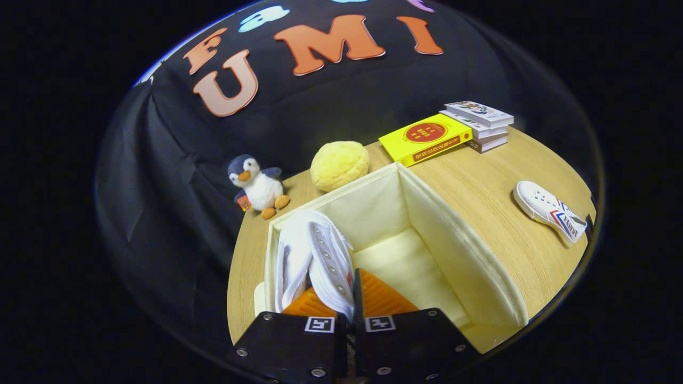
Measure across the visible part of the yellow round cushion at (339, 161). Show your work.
Real span ≈ 15.6 cm
Edges: (310, 176), (366, 149)
Span in pixels = √((366 - 310)² + (176 - 149)²) = 62 px
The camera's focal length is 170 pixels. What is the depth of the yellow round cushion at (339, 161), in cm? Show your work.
Depth = focal length · real span / span in pixels = 170 · 15.6 / 62 = 42.8 cm
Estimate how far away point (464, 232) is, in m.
0.119
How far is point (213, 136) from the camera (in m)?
0.564
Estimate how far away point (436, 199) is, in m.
0.153
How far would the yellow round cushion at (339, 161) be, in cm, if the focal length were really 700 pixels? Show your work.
Depth = focal length · real span / span in pixels = 700 · 15.6 / 62 = 176.1 cm
